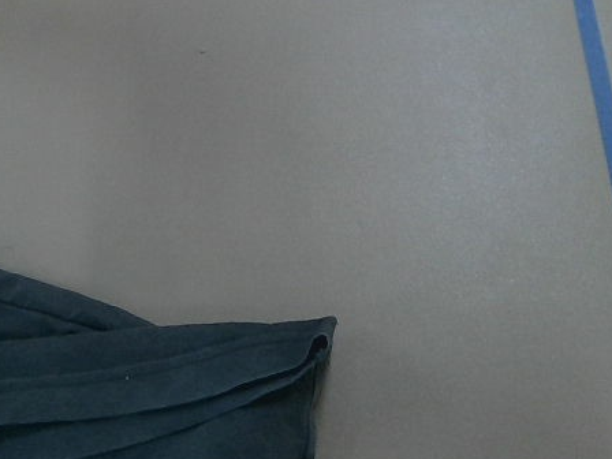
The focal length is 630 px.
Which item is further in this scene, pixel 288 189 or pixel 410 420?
pixel 288 189

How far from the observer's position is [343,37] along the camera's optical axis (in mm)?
367

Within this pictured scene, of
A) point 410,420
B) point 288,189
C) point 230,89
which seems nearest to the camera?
point 410,420

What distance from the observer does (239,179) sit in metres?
0.340

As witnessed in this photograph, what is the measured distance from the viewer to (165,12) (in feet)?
1.276

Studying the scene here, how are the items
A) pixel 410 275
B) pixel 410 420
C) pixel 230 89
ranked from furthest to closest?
1. pixel 230 89
2. pixel 410 275
3. pixel 410 420

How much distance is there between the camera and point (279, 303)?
1.025 ft

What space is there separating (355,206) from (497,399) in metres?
0.115

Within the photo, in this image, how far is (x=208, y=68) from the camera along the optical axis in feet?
1.214

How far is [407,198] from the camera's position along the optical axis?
1.065 ft

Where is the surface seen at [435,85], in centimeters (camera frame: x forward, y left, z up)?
(34.8, -7.0, 7.8)

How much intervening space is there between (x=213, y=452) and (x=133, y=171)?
160mm

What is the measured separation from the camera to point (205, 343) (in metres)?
0.293

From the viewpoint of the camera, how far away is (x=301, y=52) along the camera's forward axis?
36.7 cm

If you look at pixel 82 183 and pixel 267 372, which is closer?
pixel 267 372

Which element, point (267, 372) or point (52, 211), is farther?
point (52, 211)

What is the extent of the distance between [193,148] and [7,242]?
115 mm

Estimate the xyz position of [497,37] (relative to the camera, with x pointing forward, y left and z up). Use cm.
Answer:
(35.4, -10.6, 10.6)

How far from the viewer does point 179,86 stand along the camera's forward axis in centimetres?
36.8

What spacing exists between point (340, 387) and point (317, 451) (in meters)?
0.031

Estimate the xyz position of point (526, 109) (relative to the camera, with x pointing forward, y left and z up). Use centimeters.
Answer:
(33.6, -11.5, 6.3)

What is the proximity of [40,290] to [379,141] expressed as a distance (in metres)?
0.195

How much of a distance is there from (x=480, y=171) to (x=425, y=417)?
4.98 inches
